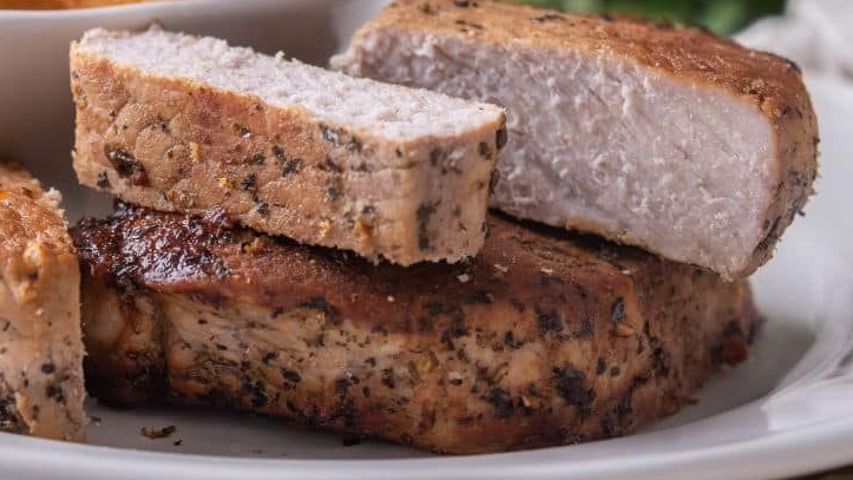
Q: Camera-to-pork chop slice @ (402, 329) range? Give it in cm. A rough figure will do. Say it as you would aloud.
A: forty centimetres
